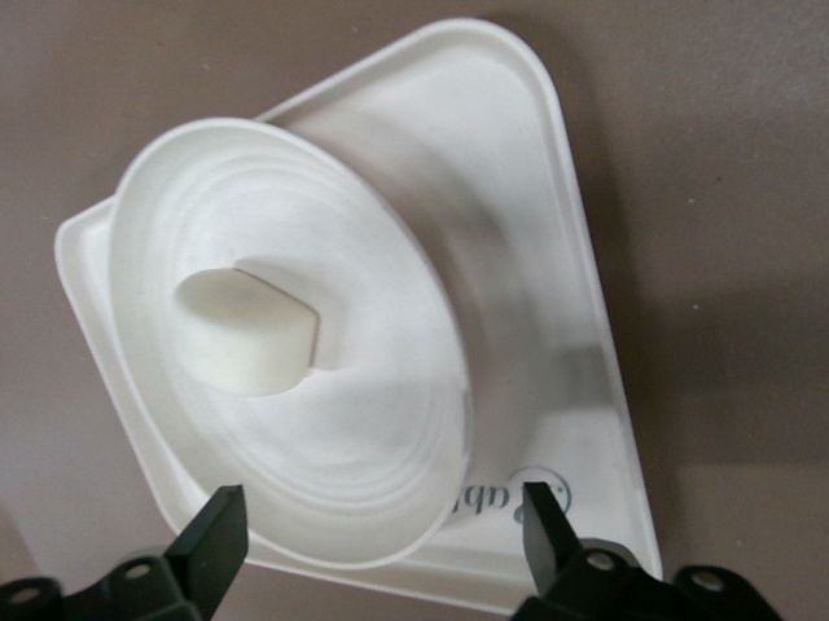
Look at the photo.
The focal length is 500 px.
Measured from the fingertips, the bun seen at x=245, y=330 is 85 mm away.
